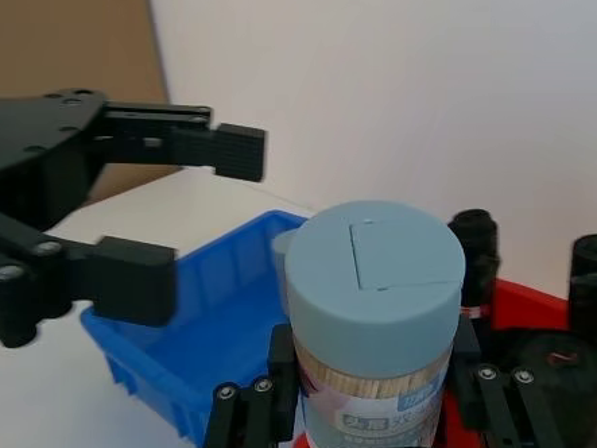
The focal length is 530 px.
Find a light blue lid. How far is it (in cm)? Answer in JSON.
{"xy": [375, 267], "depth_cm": 13.0}
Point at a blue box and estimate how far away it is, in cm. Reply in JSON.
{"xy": [213, 343], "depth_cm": 51.3}
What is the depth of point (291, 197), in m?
0.78
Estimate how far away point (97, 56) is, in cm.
77.5
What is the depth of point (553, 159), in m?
0.50
